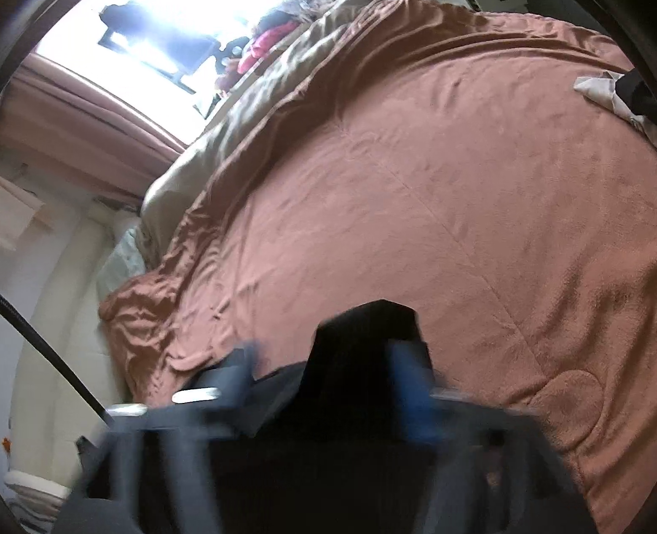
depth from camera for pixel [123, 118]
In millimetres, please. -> ~928mm
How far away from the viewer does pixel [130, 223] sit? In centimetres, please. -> ~129.4cm
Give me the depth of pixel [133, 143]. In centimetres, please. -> ~105.2cm
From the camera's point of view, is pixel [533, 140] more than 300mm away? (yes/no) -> no
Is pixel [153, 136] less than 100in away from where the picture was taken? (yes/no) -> yes
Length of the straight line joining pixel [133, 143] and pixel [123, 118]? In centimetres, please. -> ~17.1cm
